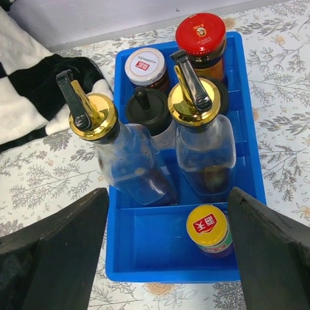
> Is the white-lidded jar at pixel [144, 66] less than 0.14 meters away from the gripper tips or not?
Nope.
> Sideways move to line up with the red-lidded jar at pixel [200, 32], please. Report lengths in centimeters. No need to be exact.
Close to 4 centimeters to the right.
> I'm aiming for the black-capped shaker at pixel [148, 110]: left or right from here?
Going by the photo, left.
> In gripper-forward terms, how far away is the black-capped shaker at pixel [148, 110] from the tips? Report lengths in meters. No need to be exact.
Roughly 0.20 meters ahead of the tips.
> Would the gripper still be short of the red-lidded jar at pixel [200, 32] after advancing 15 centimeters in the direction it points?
Yep.
